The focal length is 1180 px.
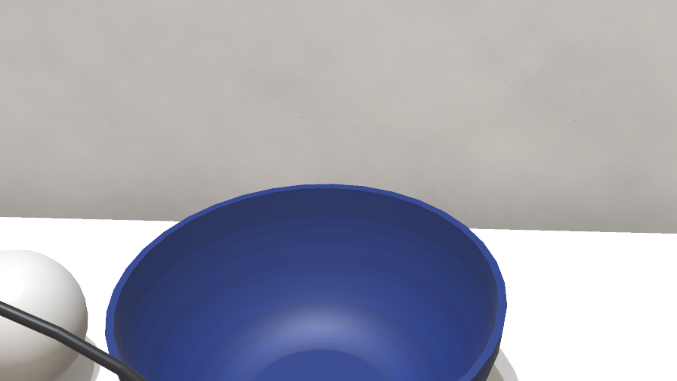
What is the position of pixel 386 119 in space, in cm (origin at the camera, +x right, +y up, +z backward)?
(2.1, 3.1, -51.9)

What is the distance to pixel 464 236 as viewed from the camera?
45.4cm

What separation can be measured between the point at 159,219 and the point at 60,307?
120mm

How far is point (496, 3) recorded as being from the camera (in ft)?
1.58

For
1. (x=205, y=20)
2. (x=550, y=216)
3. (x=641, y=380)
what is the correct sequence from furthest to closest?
(x=550, y=216) > (x=205, y=20) > (x=641, y=380)

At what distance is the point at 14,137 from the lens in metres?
0.55

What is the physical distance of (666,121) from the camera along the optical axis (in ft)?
1.65

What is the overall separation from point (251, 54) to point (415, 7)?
0.07 m

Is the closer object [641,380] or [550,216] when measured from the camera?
[641,380]

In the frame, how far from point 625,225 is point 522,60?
9.7cm

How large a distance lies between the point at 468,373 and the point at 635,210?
17.3 cm

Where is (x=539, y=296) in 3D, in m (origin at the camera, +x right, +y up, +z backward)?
(0.086, -0.045, -0.505)

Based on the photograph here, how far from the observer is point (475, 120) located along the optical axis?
1.686 ft

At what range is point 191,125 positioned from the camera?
0.53 m

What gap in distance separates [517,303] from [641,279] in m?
0.06

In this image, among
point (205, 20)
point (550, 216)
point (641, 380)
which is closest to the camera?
point (641, 380)

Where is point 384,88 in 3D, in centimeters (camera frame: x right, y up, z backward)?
(2.0, 4.4, -51.0)

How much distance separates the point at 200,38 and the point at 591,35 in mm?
164

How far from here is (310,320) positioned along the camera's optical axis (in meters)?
0.49

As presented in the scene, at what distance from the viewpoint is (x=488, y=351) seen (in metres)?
0.40

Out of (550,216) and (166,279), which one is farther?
(550,216)

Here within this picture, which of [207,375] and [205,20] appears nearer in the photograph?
[207,375]

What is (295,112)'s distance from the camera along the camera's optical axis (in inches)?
20.59
